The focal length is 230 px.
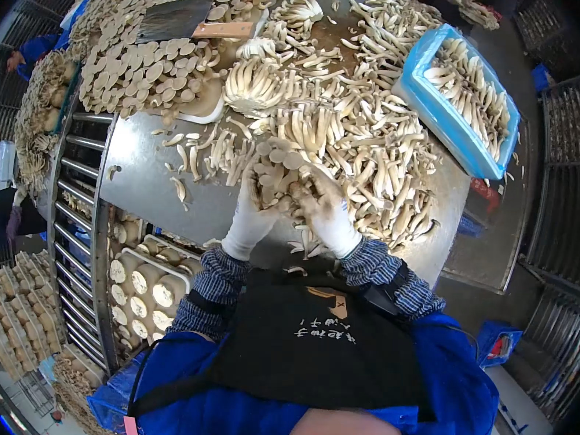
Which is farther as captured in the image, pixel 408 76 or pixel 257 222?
pixel 408 76

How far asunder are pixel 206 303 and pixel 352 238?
0.283 meters

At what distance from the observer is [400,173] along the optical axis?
1.592ft

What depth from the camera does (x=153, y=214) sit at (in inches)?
25.69

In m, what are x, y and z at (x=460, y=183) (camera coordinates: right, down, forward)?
(0.557, -0.110, 0.574)

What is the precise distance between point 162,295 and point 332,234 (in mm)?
804

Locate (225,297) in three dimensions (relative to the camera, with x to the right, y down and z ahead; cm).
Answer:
(-11.6, 14.4, 37.3)

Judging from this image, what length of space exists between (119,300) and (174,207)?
2.185ft

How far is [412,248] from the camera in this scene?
0.611 metres

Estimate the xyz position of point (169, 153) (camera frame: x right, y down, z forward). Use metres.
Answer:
(-0.378, -0.204, 0.616)

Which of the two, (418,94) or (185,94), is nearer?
(185,94)

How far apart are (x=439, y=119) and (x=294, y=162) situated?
0.456 meters

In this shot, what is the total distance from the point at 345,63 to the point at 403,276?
60.4cm

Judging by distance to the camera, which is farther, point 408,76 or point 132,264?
point 132,264

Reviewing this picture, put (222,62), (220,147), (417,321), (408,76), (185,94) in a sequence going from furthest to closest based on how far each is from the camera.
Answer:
(220,147), (222,62), (408,76), (185,94), (417,321)

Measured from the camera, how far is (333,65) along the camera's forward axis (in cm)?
55.6

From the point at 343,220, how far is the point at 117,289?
43.12 inches

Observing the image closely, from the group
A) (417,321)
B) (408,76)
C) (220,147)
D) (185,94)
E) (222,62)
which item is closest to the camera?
(417,321)

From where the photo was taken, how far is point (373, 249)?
1.146 ft

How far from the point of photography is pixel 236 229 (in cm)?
37.0

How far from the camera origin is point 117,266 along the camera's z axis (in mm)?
791

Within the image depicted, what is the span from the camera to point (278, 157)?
0.291 metres

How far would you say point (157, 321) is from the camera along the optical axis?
786 mm
